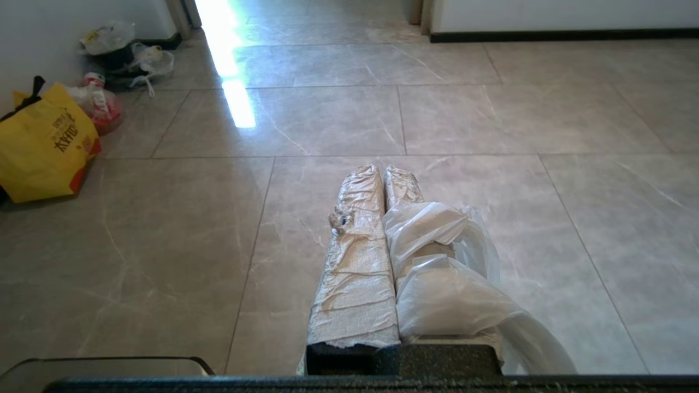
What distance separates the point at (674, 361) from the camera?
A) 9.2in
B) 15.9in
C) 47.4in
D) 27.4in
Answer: D) 27.4in
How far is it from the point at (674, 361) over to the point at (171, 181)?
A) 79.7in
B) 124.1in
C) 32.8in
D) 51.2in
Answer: D) 51.2in
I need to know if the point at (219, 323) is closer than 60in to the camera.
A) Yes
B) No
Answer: A) Yes
